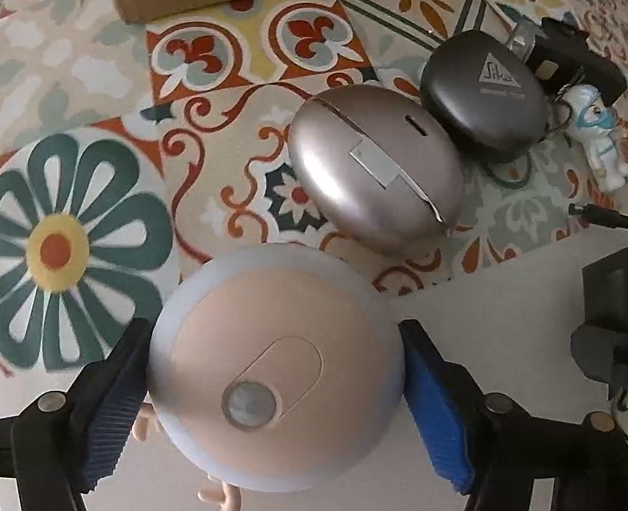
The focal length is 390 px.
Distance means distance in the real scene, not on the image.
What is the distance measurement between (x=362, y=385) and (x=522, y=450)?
0.042 meters

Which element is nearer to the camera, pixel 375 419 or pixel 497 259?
pixel 375 419

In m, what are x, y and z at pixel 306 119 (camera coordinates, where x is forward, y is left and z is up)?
(0.116, 0.002, 0.042)

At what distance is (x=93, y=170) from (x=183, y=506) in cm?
12.6

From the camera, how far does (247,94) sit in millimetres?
141

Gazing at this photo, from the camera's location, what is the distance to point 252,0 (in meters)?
0.151

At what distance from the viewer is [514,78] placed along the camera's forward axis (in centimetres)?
12.6

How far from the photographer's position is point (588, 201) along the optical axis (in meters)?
0.154

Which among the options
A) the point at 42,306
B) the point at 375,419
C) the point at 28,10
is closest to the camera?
the point at 375,419

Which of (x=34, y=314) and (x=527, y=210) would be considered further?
(x=527, y=210)

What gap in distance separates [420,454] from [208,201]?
0.117 meters

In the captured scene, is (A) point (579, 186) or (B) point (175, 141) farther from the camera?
(A) point (579, 186)

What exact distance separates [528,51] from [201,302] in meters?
0.170

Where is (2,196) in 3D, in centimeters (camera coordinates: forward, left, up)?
(12.0, 12.4, 2.1)

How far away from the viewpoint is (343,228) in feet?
0.379

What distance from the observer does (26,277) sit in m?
0.116

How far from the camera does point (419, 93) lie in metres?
0.151

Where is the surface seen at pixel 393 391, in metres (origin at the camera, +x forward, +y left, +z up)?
(0.098, -0.022, -0.036)

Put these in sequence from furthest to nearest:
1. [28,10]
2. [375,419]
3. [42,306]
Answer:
1. [28,10]
2. [42,306]
3. [375,419]

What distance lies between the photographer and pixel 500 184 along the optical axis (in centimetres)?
14.7

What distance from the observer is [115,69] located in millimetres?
137

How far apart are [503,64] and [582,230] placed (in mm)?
83
